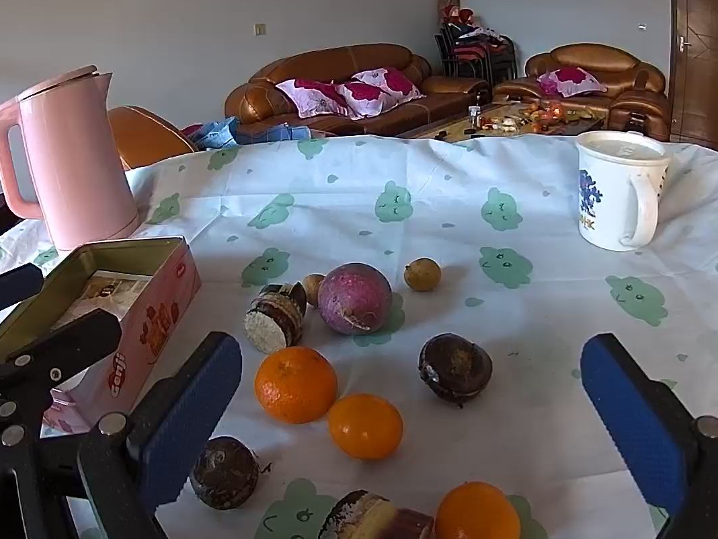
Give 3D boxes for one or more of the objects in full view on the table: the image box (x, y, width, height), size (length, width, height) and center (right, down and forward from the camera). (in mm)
- orange fruit: [327, 394, 76, 66]; [37, 28, 29]; [3, 86, 204] mm
- dark brown water chestnut: [418, 333, 75, 73]; [38, 34, 27]; [54, 62, 231] mm

